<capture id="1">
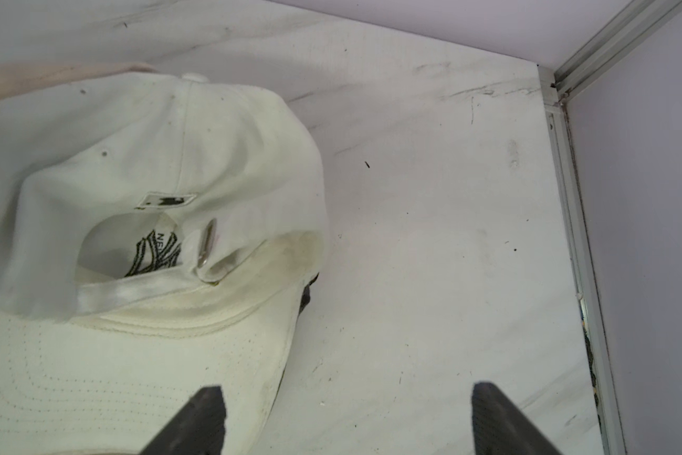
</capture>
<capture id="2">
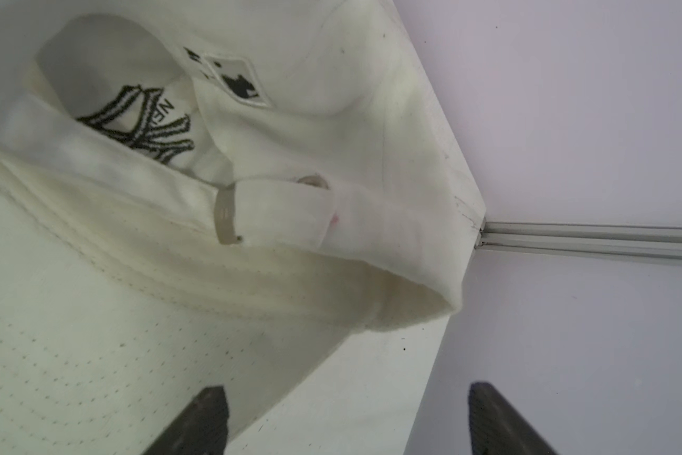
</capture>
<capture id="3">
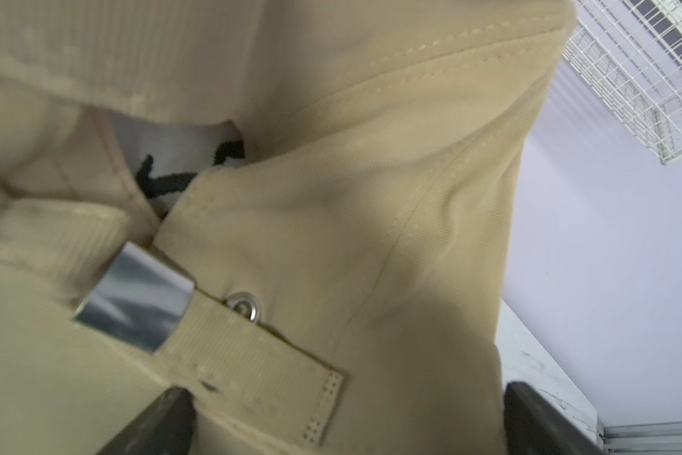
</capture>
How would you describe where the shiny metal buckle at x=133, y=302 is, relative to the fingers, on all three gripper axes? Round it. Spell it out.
Five centimetres left, then three centimetres up, then zero centimetres forward.
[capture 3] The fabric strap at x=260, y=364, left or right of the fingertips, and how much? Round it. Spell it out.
Two centimetres left.
